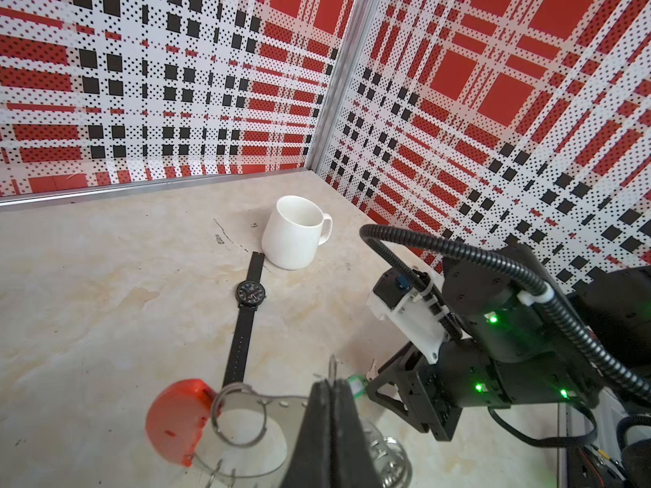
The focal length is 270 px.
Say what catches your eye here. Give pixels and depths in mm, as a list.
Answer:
- wristwatch [244,325]: 360 mm

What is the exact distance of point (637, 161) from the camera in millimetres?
429

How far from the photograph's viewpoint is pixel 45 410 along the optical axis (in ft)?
0.789

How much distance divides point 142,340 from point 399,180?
0.602m

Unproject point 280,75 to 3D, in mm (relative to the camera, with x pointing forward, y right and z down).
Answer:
(601, -97, -347)

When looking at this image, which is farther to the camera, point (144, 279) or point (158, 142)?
point (158, 142)

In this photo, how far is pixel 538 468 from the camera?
356mm

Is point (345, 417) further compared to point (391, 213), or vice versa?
point (391, 213)

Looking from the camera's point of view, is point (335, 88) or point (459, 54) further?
point (335, 88)

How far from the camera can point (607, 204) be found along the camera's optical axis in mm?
464

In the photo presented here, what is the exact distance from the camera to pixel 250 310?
0.378 meters

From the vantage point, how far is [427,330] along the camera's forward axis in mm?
261

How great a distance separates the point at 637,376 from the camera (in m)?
0.159

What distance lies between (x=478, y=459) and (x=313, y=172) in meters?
0.663

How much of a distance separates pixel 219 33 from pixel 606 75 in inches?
25.13

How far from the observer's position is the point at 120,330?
0.306m

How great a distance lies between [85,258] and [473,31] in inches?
28.72

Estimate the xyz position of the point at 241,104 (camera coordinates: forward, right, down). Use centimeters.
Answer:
(58.6, -17.7, -27.8)
